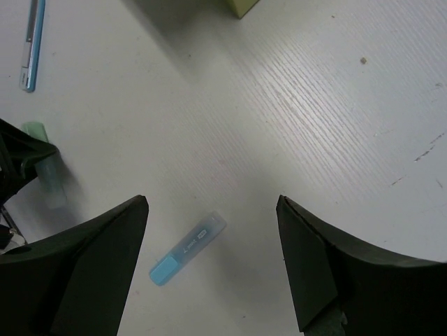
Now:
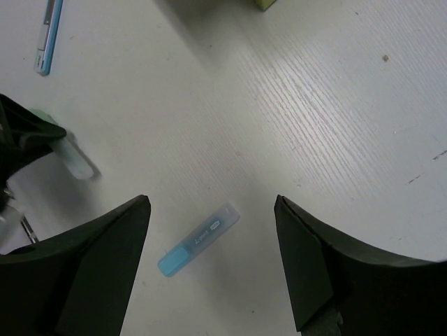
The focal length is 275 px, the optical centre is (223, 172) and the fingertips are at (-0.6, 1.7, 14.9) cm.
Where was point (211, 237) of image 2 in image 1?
[199, 245]
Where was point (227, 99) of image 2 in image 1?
[208, 108]
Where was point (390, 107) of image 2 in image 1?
[370, 110]
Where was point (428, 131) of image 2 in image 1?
[409, 133]
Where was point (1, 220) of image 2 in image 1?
out of view
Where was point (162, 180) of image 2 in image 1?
[149, 190]
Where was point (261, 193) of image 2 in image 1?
[247, 200]
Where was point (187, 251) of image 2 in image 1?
[176, 260]
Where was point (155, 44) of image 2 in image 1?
[135, 56]
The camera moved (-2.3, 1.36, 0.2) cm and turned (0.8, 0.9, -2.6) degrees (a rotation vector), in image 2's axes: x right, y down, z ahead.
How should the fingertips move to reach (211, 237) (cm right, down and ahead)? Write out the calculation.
In image 1: (199, 245)
Lens distortion: small
Corrected for the turn = (199, 245) rotated by (-0.8, -0.9, 2.6) degrees = (191, 248)
Parallax in x = 191 - 211 = -20 px
Pixels from centre = 191 - 223 = -32 px
Depth = (focal length * move right - pixels from centre * move ahead) / parallax = (275 * (-2.3) - (-32) * 0.2) / (-20) = (-632.5 - (-6.4)) / (-20) = -626.1 / (-20) = 31.3 cm
Right of the camera = (x - centre x) * depth / focal length = (211 - 223) * 31.3 / 275 = -1.4 cm
Down from the camera = (y - centre y) * depth / focal length = (237 - 172) * 31.3 / 275 = 7.4 cm
Offset = (right, down, depth) - fingertips = (-1.4, 7.4, 31.3) - (-0.6, 1.7, 14.9) = (-0.8, 5.7, 16.4) cm
Between the fingers? no
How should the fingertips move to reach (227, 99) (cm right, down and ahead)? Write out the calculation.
In image 1: (208, 108)
Lens distortion: small
Corrected for the turn = (208, 108) rotated by (-0.8, -0.9, 2.6) degrees = (207, 111)
Parallax in x = 207 - 227 = -20 px
Pixels from centre = 207 - 223 = -16 px
Depth = (focal length * move right - pixels from centre * move ahead) / parallax = (275 * (-2.3) - (-16) * 0.2) / (-20) = (-632.5 - (-3.2)) / (-20) = -629.3 / (-20) = 31.5 cm
Right of the camera = (x - centre x) * depth / focal length = (227 - 223) * 31.5 / 275 = 0.5 cm
Down from the camera = (y - centre y) * depth / focal length = (99 - 172) * 31.5 / 275 = -8.4 cm
Offset = (right, down, depth) - fingertips = (0.5, -8.4, 31.5) - (-0.6, 1.7, 14.9) = (1.1, -10.1, 16.6) cm
Between the fingers? no
